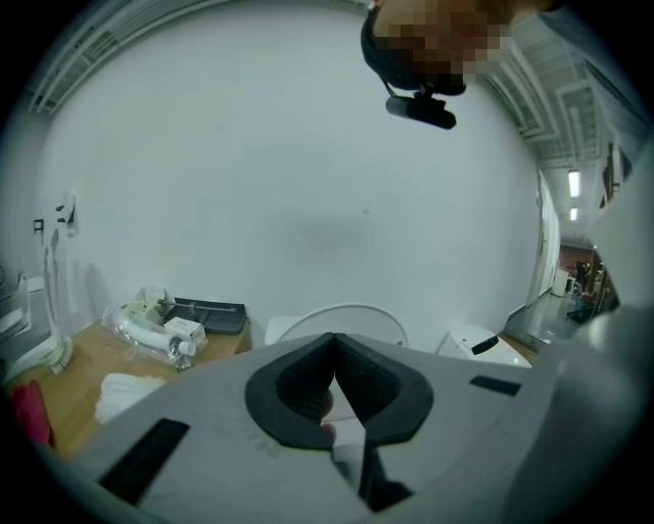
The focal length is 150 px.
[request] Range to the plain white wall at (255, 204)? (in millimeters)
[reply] About 431mm.
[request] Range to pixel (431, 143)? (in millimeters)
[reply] About 504mm.
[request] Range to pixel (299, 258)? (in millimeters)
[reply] About 484mm.
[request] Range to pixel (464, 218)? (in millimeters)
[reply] About 592mm.
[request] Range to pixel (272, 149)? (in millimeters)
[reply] About 410mm.
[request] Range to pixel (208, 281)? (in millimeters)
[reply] About 440mm.
